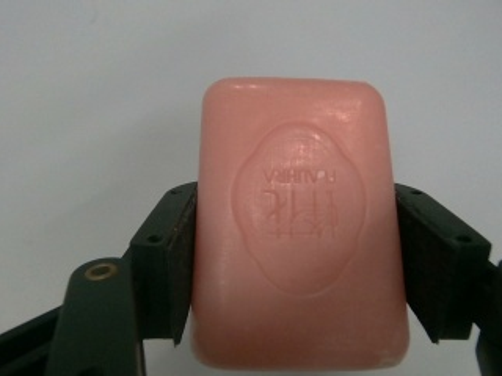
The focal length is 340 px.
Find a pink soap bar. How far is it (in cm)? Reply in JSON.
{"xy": [298, 306], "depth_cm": 6.9}
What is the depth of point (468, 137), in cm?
16.9
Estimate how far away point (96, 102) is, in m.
0.161
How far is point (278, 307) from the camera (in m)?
0.069
